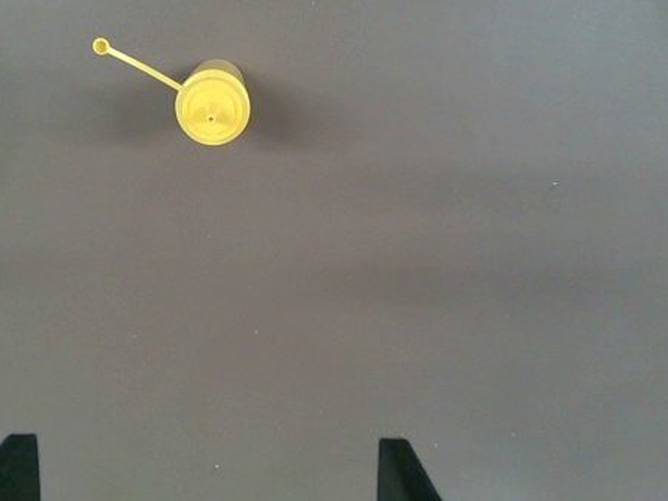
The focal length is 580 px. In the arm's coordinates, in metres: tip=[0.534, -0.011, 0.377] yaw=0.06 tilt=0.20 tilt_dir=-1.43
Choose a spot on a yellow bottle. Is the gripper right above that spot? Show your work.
Yellow bottle: at (211, 106)
Going straight down, the gripper lands at: (227, 178)
Offset right in the image ≈ -0.006 m
Offset up in the image ≈ 0.077 m
Image right, in the arm's axes = (cos(yaw), sin(yaw)) = (cos(0.06), sin(0.06)) = (0.998, 0.060)
Image up, in the arm's axes = (-sin(yaw), cos(yaw)) = (-0.060, 0.998)
Move = offset right · image right + offset up · image up = -0.006 · (0.998, 0.060) + 0.077 · (-0.060, 0.998) = (-0.011, 0.076) m
Goal = tip + move = (0.534, -0.011) + (-0.011, 0.076) = (0.523, 0.065) m
Length of the move = √((-0.011)² + 0.076²) = 0.077 m
Lined up (within 0.02 m)? 0.077 ≥ 0.02, so no
